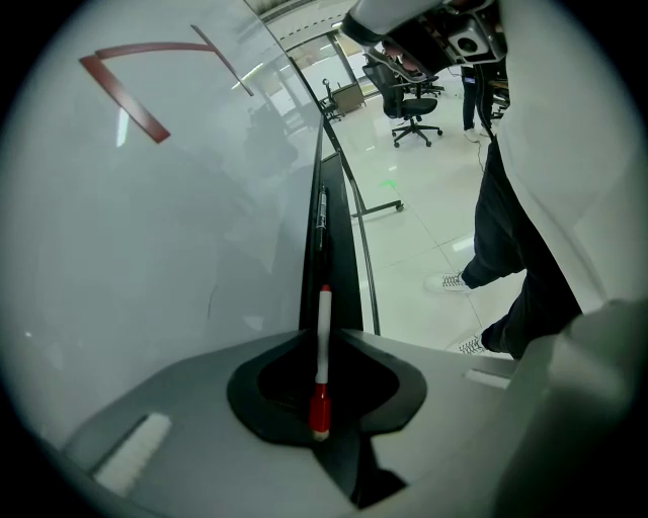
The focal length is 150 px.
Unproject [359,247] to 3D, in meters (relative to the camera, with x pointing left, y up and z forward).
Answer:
(-0.264, 0.066, 1.156)

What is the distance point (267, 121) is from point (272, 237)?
0.145 meters

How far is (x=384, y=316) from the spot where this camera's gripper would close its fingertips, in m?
0.851

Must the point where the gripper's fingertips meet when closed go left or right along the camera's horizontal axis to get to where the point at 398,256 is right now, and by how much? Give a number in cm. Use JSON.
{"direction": "right", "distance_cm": 47.8}

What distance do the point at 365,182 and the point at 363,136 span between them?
129.2 cm

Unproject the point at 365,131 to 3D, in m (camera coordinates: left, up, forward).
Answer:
(-0.664, 2.116, 2.112)

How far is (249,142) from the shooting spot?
0.103 meters

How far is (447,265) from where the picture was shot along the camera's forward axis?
2.576ft

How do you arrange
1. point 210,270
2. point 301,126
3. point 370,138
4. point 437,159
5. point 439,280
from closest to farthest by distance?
point 210,270 → point 301,126 → point 439,280 → point 437,159 → point 370,138

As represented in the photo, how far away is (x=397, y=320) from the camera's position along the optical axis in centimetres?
78.6

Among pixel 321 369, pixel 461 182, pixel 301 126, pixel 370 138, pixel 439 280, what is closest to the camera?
pixel 321 369

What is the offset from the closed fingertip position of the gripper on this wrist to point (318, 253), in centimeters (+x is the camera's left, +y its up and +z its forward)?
(1.5, 5.6, 3.7)

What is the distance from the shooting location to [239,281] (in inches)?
2.96

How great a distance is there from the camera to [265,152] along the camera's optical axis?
123mm

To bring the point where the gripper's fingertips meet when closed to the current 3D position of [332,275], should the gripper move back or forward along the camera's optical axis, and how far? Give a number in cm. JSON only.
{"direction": "forward", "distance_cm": 2.3}

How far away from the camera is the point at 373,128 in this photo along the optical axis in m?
2.040

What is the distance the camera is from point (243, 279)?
0.254 ft

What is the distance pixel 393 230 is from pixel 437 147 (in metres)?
1.260

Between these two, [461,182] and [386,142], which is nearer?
[461,182]

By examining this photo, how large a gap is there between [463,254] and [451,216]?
0.318 metres

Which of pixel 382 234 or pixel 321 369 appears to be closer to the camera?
pixel 321 369

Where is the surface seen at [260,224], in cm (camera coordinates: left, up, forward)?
(4.5, 2.2, 10.1)

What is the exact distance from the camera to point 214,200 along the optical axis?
0.228 feet

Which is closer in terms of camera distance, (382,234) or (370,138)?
(382,234)

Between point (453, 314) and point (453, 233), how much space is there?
0.534m

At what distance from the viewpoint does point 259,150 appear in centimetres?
11.5

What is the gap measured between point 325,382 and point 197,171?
0.165 metres
